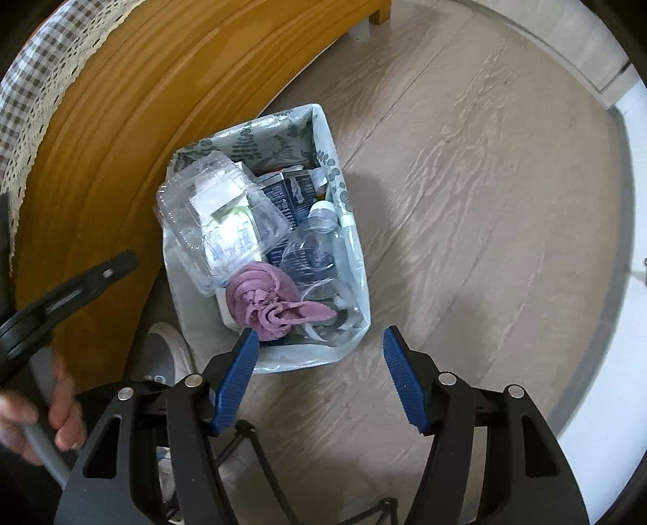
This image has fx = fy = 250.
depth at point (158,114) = 21.4 cm.
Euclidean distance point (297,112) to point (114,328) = 48.9 cm.
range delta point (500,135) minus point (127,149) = 16.2 cm.
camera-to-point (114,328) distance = 34.8 cm.
